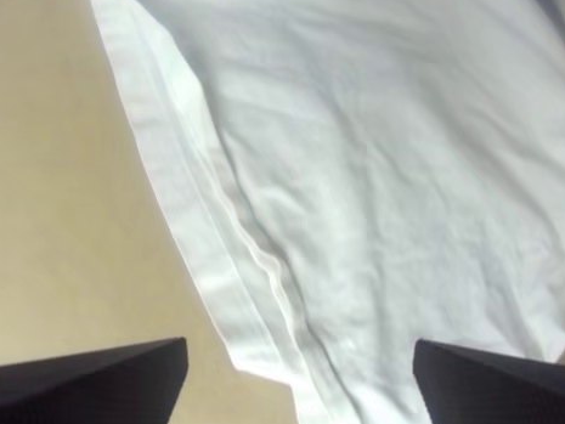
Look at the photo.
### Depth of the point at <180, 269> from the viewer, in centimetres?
26.0 cm

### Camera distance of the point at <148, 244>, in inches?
10.2 in

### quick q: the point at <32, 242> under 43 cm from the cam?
Yes

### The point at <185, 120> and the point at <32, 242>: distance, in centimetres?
13.7 cm

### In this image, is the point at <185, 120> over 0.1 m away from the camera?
Yes

